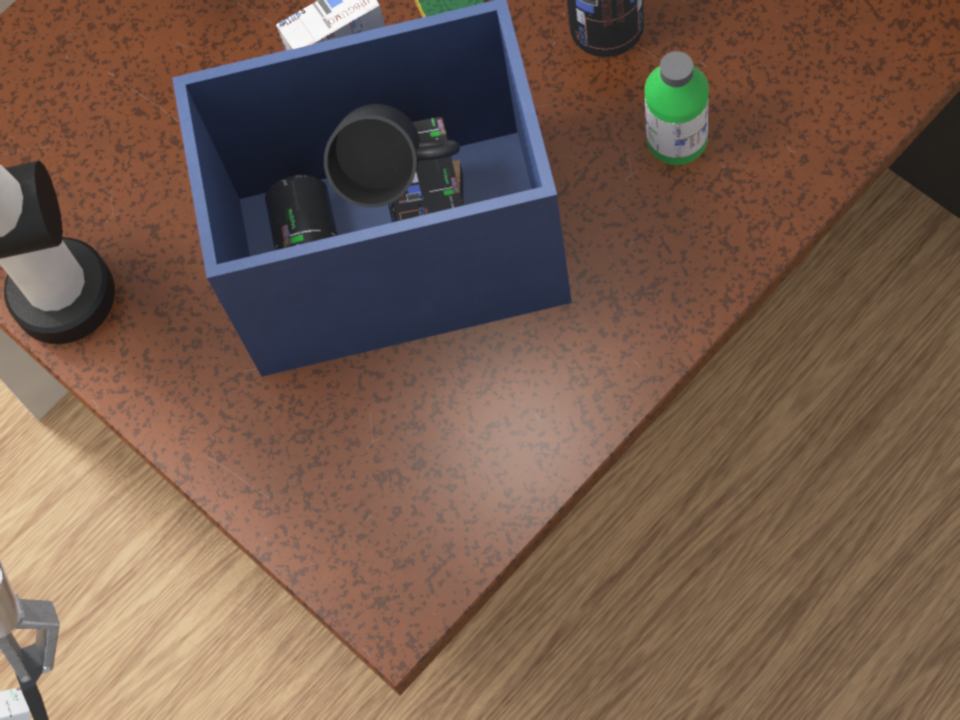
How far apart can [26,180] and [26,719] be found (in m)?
0.539

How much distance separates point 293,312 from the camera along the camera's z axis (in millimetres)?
1657

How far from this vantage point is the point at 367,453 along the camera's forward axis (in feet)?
5.660

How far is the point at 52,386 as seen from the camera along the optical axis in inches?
102.62

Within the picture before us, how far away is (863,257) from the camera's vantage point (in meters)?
2.603

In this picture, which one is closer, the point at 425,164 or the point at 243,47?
the point at 425,164

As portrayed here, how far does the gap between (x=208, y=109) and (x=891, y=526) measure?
3.882 ft

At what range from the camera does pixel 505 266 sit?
1.663 metres

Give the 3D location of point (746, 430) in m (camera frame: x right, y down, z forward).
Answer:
(0.358, 0.095, 2.524)

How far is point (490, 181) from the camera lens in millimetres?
1817

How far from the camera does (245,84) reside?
165.8 centimetres

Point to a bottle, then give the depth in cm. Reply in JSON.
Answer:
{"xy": [676, 110], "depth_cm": 171.8}

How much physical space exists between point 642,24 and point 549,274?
0.312 meters

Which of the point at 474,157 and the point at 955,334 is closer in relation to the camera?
the point at 474,157

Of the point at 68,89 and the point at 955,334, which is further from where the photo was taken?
the point at 955,334

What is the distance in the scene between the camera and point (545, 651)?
2.436m

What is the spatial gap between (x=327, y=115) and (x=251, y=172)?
0.111 meters

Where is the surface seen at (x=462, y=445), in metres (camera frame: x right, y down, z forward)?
(-0.016, 0.078, 1.719)
